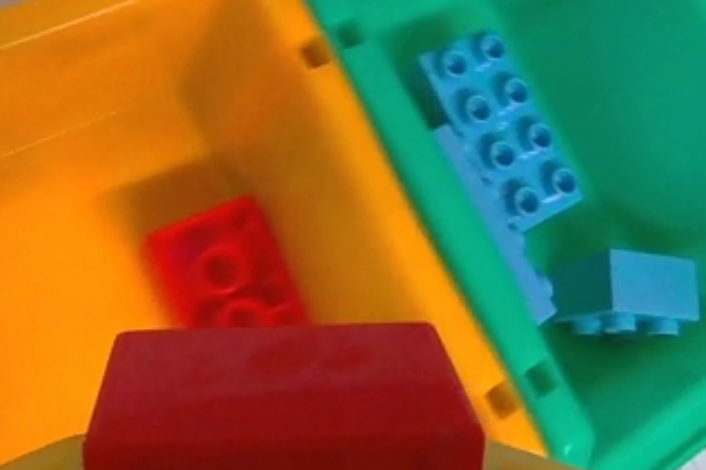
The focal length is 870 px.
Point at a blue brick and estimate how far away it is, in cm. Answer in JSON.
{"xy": [484, 96], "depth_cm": 27.1}
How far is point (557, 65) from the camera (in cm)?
29.4
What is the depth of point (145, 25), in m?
0.20
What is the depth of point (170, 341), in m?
0.08
